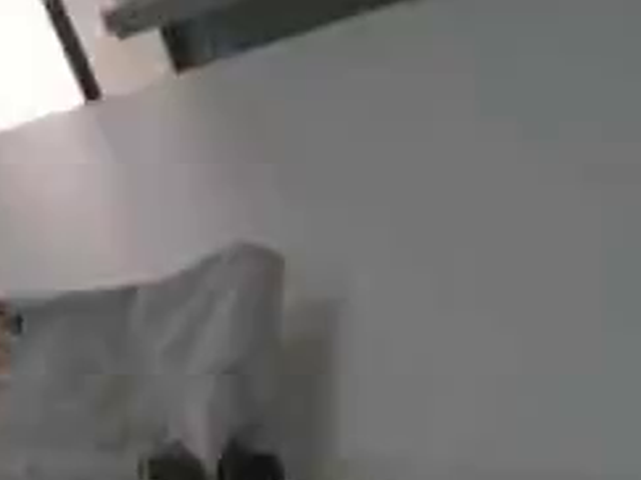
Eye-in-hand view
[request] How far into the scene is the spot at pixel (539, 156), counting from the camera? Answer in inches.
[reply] The camera is 12.9 inches from the spot at pixel (539, 156).
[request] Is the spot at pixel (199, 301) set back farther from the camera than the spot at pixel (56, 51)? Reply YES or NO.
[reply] NO
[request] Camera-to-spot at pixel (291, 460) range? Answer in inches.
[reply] 9.0 inches or so.
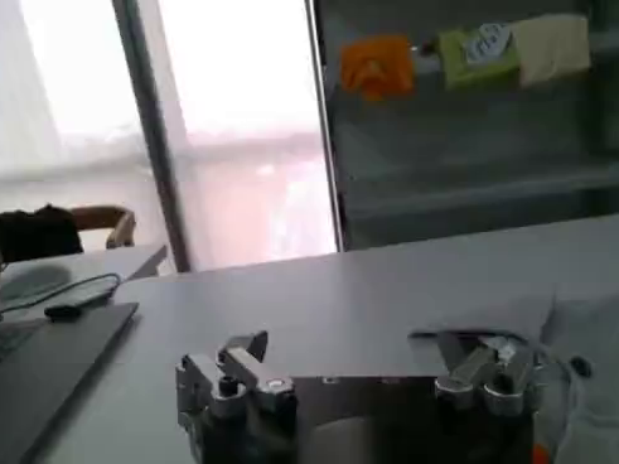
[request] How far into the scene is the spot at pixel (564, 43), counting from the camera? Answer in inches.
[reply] The camera is 40.6 inches from the spot at pixel (564, 43).
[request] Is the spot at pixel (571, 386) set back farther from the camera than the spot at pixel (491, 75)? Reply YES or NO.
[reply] NO
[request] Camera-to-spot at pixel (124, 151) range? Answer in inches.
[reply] 69.2 inches or so.
